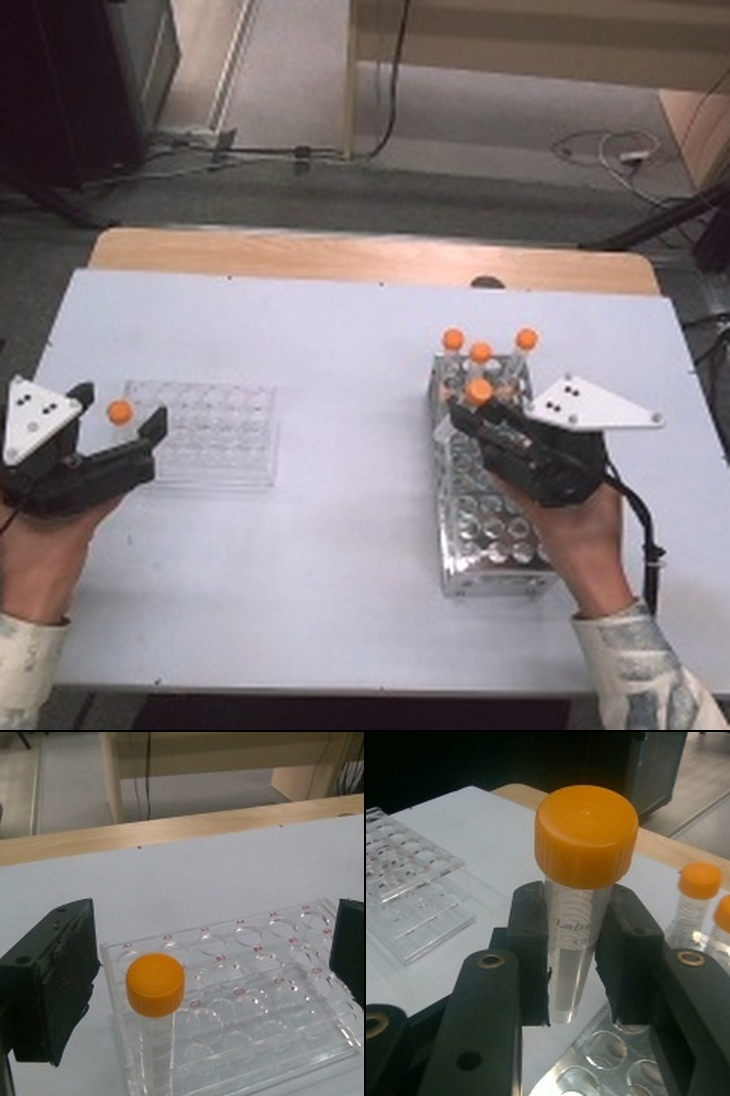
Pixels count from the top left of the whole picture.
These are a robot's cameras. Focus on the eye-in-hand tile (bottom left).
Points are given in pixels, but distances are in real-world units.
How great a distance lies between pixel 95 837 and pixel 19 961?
41.7 centimetres

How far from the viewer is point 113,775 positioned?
1528 millimetres

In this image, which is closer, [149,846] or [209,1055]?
[209,1055]

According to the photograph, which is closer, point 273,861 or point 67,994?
point 67,994

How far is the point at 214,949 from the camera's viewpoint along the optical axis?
19.4 centimetres

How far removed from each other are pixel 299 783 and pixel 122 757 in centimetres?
105.7

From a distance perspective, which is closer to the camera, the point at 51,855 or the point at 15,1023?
the point at 15,1023

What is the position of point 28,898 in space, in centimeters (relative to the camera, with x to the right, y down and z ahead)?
(-15.5, -1.6, 32.9)

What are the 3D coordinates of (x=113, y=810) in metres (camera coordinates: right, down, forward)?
(-0.389, -0.587, 1.857)

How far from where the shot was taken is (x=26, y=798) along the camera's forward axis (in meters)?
2.158

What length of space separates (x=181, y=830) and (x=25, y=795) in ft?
6.914

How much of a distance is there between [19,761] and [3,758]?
172 millimetres

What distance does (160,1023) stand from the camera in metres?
0.123

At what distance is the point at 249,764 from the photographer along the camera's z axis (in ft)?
5.215

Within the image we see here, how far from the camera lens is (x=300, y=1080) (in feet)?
0.679

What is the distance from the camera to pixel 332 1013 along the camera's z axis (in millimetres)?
168

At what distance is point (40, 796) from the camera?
217.9 cm
